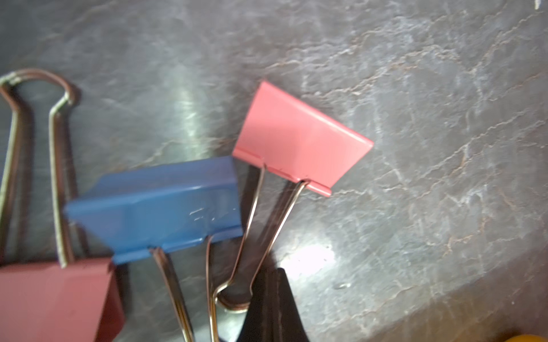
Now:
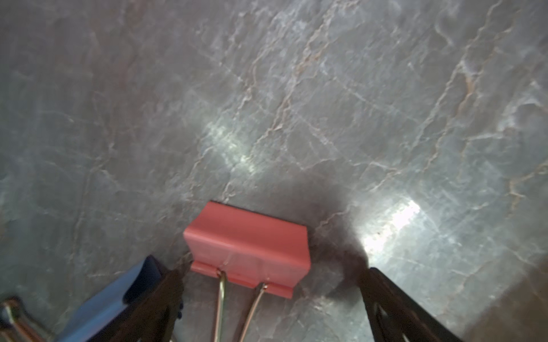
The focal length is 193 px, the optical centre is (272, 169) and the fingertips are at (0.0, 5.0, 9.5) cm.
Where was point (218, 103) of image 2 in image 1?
[326, 34]
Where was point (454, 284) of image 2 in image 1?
[392, 291]
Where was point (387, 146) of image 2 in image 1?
[409, 165]
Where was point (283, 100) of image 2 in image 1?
[371, 77]
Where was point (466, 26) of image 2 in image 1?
[477, 126]
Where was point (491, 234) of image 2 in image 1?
[427, 266]
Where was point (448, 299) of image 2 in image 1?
[383, 302]
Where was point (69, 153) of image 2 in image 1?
out of view
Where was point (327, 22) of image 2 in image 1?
[423, 53]
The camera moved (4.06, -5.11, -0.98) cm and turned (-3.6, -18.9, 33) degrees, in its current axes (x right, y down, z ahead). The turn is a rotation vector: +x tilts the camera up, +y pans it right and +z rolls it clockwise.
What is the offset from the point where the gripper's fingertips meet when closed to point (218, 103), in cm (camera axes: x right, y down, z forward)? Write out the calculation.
Same point in image 1: (326, 34)
Lens distortion: small
Corrected for the turn = (326, 34) rotated by (3.6, 18.9, -33) degrees = (300, -25)
Shift in y = -25 - 103 = -128 px
Pixels from centre = -25 - 169 = -194 px
Depth = (focal length · move down - pixels from centre · move ahead) / shift = (193 · (-5.11) - (-194) · (-0.98)) / (-128) = (-986.23 - 190.12) / (-128) = -1176.35 / (-128) = 9.2 cm
Right of the camera ≈ -2.6 cm
Down from the camera ≈ -2.9 cm
From the fingertips = (right, down, depth) - fingertips = (-2.6, -2.9, 9.2) - (0.0, 5.0, 9.5) = (-2.6, -7.9, -0.3) cm
If I closed now, would that point be between the fingertips? no
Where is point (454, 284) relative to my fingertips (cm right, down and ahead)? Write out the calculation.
Same point in image 1: (392, 291)
Lens distortion: small
Corrected for the turn = (392, 291) rotated by (3.6, 18.9, -33) degrees = (571, 183)
Shift in x = 571 - 454 = 117 px
Pixels from centre = 571 - 272 = 299 px
Depth = (focal length · move right - pixels from centre · move ahead) / shift = (193 · 4.06 - 299 · (-0.98)) / 117 = (783.58 - (-293.02)) / 117 = 1076.6 / 117 = 9.2 cm
Right of the camera ≈ 8.8 cm
Down from the camera ≈ 5.2 cm
From the fingertips = (right, down, depth) - fingertips = (8.8, 5.2, 9.2) - (0.0, 5.0, 9.5) = (8.8, 0.2, -0.3) cm
If I closed now, would that point be between the fingertips? no
